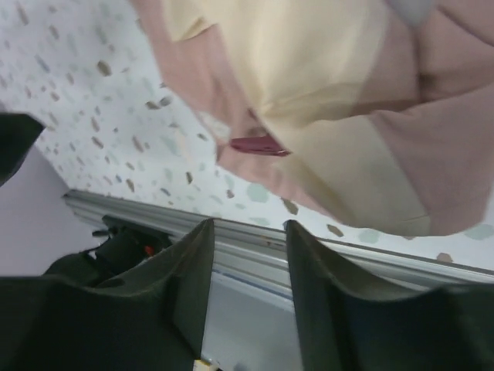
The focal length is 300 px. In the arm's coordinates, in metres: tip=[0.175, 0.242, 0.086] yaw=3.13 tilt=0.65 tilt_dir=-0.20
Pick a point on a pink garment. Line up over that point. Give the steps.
Pink garment: at (421, 69)
Where the gripper would land: (319, 156)
Error right in the image ≈ 0.038 m
Error up in the image ≈ 0.064 m
Image right, in the arm's axes = (cos(yaw), sin(yaw)) = (cos(3.13), sin(3.13)) = (-1.000, 0.012)
Image up, in the arm's axes = (-sin(yaw), cos(yaw)) = (-0.012, -1.000)
Move = error right × image right + error up × image up = 0.038 × (-1.000, 0.012) + 0.064 × (-0.012, -1.000) = (-0.039, -0.064) m
Goal = tip + move = (0.175, 0.242) + (-0.039, -0.064) = (0.136, 0.178) m
Distance to move = √((-0.039)² + (-0.064)²) = 0.075 m
Lined up already (within 0.02 m)? 0.075 ≥ 0.02, so no
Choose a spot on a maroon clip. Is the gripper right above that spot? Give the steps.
Maroon clip: at (265, 146)
Where the gripper would land: (319, 156)
Error right in the image ≈ -0.019 m
Error up in the image ≈ 0.018 m
Image right, in the arm's axes = (cos(yaw), sin(yaw)) = (cos(3.13), sin(3.13)) = (-1.000, 0.012)
Image up, in the arm's axes = (-sin(yaw), cos(yaw)) = (-0.012, -1.000)
Move = error right × image right + error up × image up = -0.019 × (-1.000, 0.012) + 0.018 × (-0.012, -1.000) = (0.019, -0.018) m
Goal = tip + move = (0.175, 0.242) + (0.019, -0.018) = (0.194, 0.224) m
Distance to move = √(0.019² + (-0.018)²) = 0.026 m
Lined up (within 0.02 m)? 0.026 ≥ 0.02, so no
